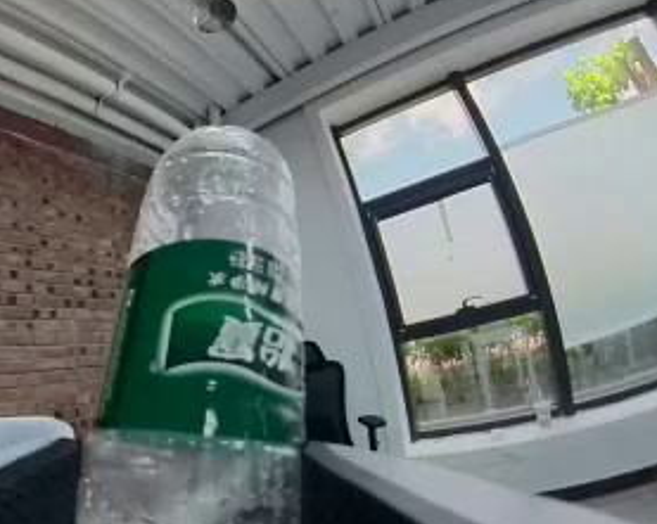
the point at (157, 114) z distance from camera: 1.77 m.
further back: the point at (171, 193) or the point at (330, 152): The point at (330, 152).
the point at (136, 171) camera depth: 2.06 m.
more distant of the point at (131, 88) / the point at (269, 86): The point at (269, 86).
est. distance the point at (269, 86) to the point at (171, 193): 2.66 m.
viewer distance to the point at (13, 96): 1.19 m.
